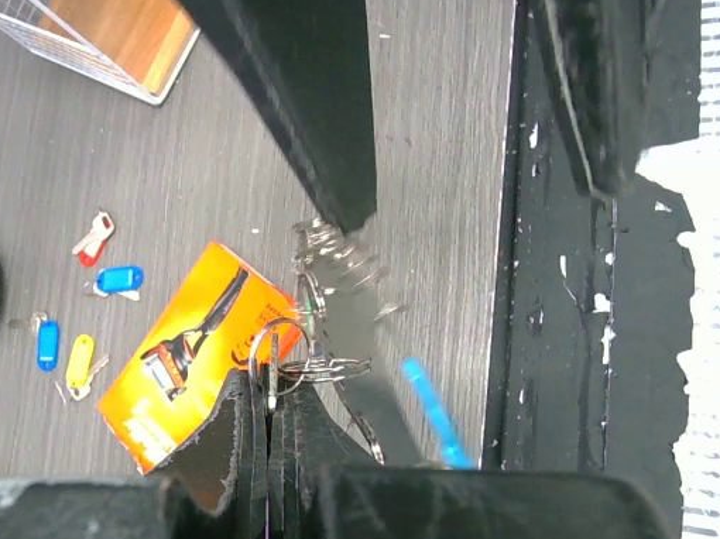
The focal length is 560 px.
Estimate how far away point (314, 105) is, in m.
0.12
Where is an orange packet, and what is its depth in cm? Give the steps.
Pixel: (163, 397)
Endpoints: (124, 444), (257, 273)
Size in the image = sqrt((257 - 124)^2 + (444 - 273)^2) = 217 px
Physical size: about 17.8 cm
Distance = focal length * physical size / size in the image = 560 * 17.8 / 217 = 45.9 cm
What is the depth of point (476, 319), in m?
0.39
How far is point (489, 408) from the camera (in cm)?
37.5
